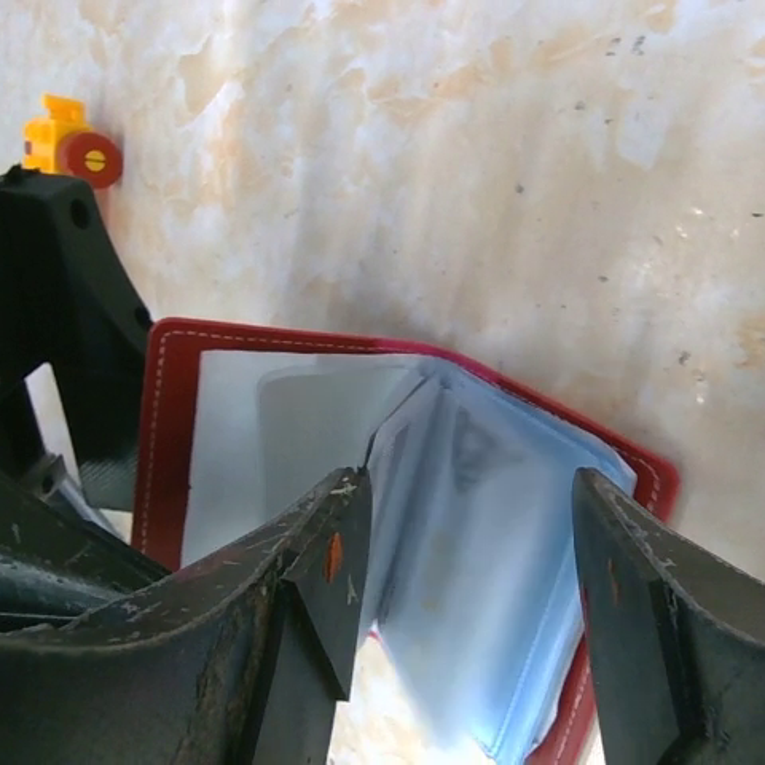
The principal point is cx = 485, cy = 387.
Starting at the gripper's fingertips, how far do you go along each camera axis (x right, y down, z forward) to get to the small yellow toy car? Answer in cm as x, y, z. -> [-19.7, -13.5, 18.2]
